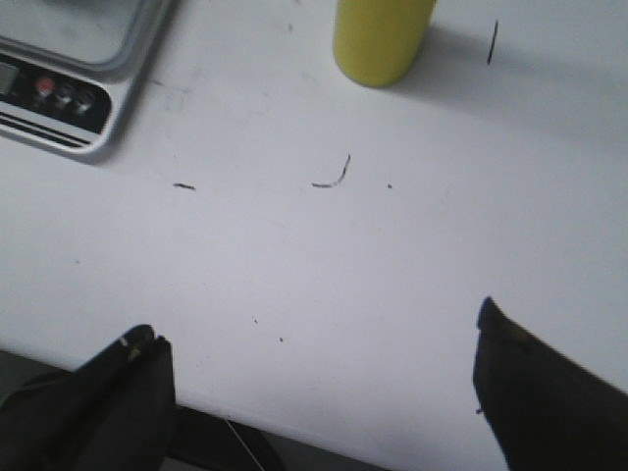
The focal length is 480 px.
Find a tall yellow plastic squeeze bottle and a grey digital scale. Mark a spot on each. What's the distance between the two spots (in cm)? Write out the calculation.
Tall yellow plastic squeeze bottle: at (378, 34), depth ~ 30.7 cm
Grey digital scale: at (73, 54), depth ~ 32.5 cm
Gap across the image ~ 20.1 cm
Depth gap = 32.5 - 30.7 = 1.8 cm
Straight-line distance = sqrt(gap across the image**2 + depth gap**2) = sqrt(20.1**2 + 1.8**2) = 20.2 cm
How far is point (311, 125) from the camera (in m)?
0.360
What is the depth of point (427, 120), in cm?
36.4
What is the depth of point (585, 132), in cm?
36.7
